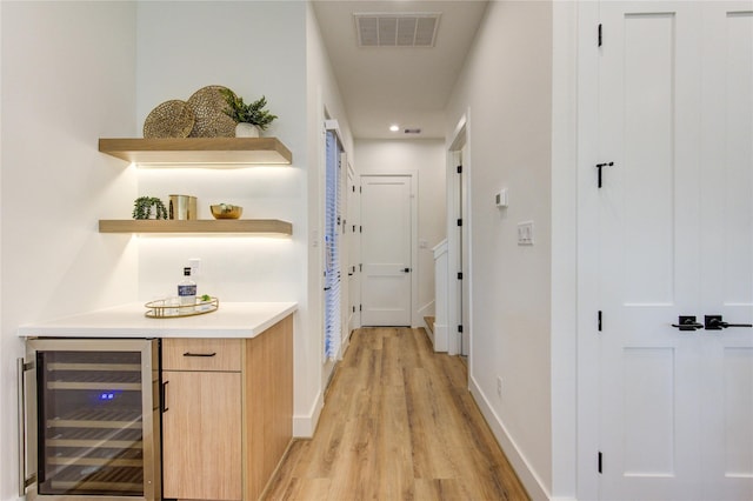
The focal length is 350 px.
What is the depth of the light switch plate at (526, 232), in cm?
182.5
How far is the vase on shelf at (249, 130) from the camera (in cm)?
206.6
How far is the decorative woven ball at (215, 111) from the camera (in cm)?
215.8
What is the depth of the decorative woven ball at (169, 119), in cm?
211.1
